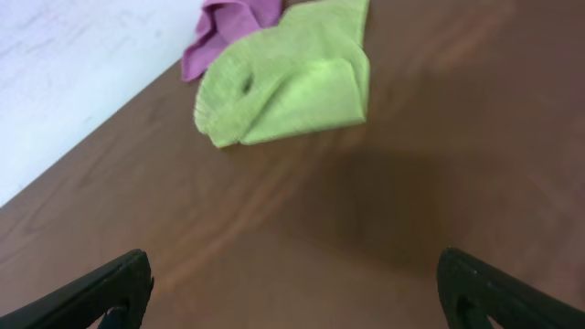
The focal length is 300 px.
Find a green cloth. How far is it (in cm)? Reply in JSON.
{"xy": [283, 88], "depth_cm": 30.4}
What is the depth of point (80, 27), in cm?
40.7
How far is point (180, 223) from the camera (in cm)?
31.1
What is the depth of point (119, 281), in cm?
8.1
